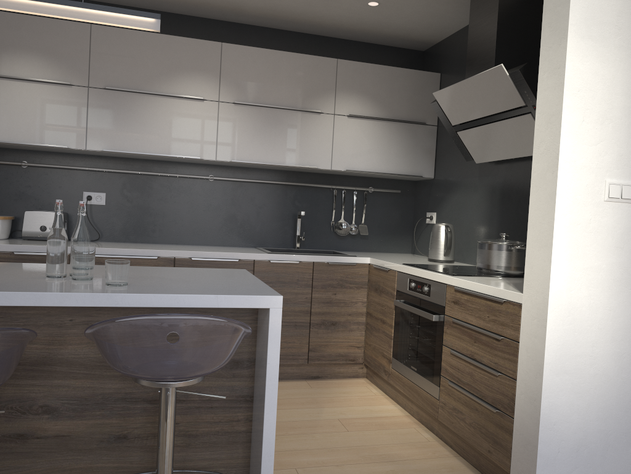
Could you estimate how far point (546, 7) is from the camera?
2114mm

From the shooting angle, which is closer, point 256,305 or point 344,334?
point 256,305

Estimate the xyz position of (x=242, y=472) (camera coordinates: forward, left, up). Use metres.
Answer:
(1.95, 0.26, -0.84)

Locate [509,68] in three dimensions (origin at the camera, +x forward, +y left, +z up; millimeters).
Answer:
(2959, -1050, 913)

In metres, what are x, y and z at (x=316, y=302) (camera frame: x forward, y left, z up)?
(3.67, -0.01, -0.44)

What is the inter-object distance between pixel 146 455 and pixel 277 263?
185 centimetres

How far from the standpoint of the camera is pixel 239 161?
3.75 m

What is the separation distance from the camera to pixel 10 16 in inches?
131

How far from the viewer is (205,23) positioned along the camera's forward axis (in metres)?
3.96

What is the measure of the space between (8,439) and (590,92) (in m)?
2.34

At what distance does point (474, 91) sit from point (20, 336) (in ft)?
8.29

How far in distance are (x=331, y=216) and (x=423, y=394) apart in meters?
1.75

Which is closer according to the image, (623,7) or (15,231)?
(623,7)

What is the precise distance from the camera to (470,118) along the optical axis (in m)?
3.23

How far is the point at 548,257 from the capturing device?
2.04m

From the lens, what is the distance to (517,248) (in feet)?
9.35

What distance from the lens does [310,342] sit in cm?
367

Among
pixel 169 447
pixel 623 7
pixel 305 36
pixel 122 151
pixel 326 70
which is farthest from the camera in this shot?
pixel 305 36

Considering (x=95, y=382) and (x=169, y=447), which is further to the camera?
(x=95, y=382)

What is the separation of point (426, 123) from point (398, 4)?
927 mm

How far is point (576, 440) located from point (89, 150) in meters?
3.13

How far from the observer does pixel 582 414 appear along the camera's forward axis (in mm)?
2097

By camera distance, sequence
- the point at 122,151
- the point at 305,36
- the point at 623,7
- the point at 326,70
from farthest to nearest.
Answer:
the point at 305,36 → the point at 326,70 → the point at 122,151 → the point at 623,7
